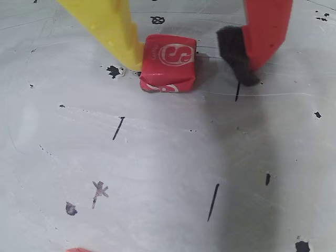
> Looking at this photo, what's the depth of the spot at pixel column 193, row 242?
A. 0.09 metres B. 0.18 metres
A.
